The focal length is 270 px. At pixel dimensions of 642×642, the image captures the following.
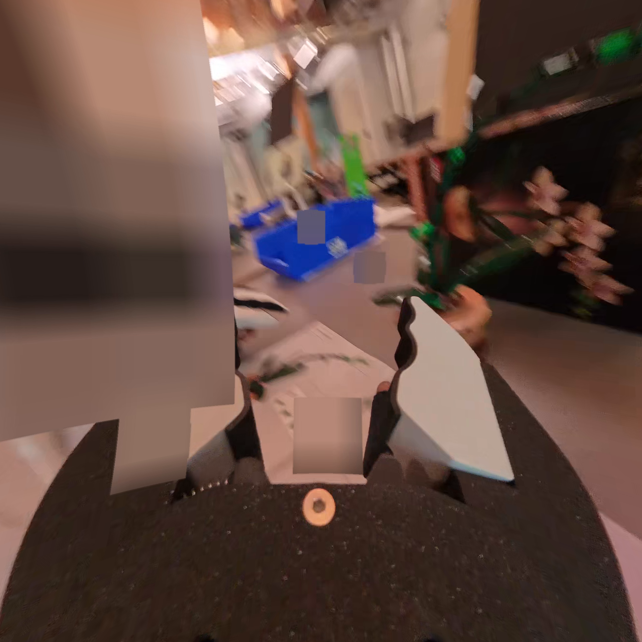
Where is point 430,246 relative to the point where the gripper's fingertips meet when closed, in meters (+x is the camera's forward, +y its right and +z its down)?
(0.081, 0.092, -0.051)

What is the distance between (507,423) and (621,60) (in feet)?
1.297

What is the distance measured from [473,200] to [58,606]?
1.245ft

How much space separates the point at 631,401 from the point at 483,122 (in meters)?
0.364

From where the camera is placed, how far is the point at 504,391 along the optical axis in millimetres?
77

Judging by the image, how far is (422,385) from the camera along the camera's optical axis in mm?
79

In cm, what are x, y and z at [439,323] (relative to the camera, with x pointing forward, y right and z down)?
(10.7, 4.7, 0.1)

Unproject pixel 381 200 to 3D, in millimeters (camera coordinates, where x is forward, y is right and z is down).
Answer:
(2777, 626, -1243)

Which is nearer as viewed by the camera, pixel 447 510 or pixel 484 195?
pixel 447 510

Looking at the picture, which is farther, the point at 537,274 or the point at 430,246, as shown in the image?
the point at 537,274

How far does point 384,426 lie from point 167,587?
21.6 cm

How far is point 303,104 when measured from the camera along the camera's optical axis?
16.160 feet

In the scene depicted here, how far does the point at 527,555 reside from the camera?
47mm

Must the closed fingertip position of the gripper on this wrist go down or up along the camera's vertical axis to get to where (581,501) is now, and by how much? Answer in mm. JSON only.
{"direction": "down", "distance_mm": 46}

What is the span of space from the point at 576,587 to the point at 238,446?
70 millimetres

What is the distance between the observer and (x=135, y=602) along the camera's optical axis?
39 mm

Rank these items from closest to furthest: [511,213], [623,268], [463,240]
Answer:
[623,268]
[511,213]
[463,240]

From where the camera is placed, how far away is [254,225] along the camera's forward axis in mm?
1659

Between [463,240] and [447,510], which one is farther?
[463,240]

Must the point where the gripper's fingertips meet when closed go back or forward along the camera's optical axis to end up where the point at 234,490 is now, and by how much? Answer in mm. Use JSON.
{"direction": "back", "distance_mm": 92}

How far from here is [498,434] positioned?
0.216ft

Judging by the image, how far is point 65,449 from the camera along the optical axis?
341 mm

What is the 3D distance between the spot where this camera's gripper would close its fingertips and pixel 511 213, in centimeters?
25.5

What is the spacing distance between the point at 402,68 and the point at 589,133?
6.296m

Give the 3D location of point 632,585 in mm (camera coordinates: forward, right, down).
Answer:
(131, 151, 128)

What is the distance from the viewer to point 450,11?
373 mm

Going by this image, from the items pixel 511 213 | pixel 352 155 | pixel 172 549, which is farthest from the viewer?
pixel 352 155
